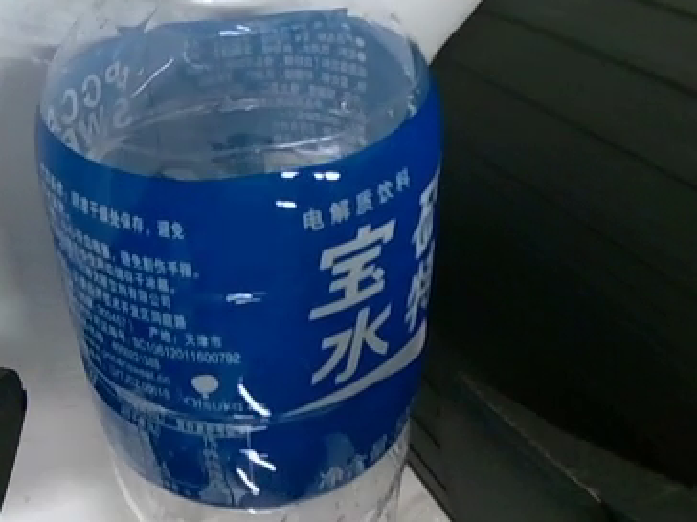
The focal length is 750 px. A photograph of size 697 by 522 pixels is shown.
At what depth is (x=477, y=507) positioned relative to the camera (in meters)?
0.124

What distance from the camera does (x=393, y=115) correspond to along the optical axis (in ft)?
0.331

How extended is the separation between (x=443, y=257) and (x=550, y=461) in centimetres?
7.3

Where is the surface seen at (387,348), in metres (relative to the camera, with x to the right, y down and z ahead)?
(0.006, 0.014, 0.118)

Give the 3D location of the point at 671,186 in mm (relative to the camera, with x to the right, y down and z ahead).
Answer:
(53, -12, 132)

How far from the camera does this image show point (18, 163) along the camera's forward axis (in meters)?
0.128

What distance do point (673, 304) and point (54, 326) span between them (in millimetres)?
117

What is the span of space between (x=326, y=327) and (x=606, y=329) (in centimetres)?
5.6

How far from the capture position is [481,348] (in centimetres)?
15.8

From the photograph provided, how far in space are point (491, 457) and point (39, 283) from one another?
9.2 cm

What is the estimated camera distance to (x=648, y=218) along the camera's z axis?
0.437ft

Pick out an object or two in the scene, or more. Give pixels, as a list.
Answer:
- clear blue-labelled bottle (240, 316)

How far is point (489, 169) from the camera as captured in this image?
6.24 inches

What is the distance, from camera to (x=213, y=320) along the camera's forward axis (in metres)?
0.099

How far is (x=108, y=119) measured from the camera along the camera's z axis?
96 millimetres

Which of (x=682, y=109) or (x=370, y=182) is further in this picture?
(x=682, y=109)

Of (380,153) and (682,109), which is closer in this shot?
(380,153)

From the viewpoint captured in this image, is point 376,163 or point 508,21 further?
point 508,21
